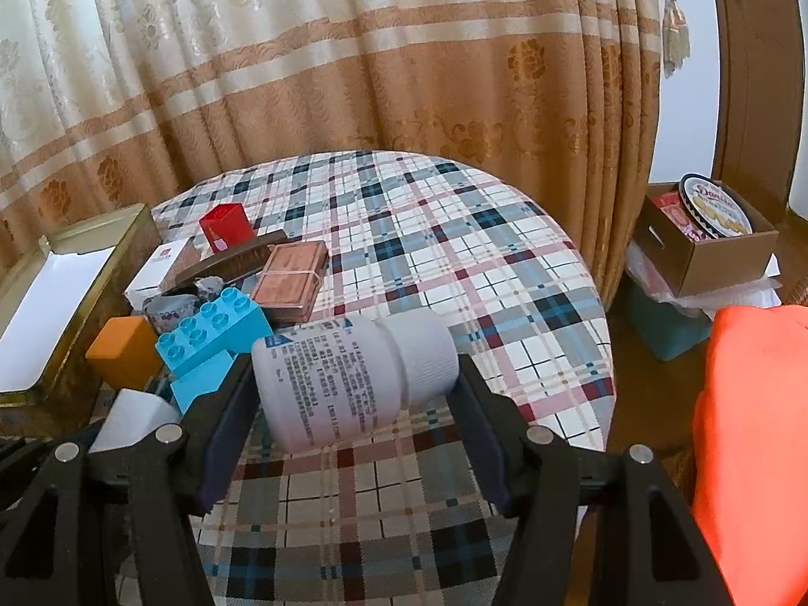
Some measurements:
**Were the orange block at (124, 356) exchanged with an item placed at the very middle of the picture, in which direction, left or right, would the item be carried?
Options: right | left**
left

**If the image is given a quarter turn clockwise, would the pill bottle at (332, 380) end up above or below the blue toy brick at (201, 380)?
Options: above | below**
below

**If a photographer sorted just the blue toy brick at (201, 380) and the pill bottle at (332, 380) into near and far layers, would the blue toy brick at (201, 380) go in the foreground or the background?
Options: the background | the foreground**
the background

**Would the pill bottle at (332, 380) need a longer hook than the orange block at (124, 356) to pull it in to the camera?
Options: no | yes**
no

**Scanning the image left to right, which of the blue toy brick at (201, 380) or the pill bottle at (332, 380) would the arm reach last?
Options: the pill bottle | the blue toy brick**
the pill bottle

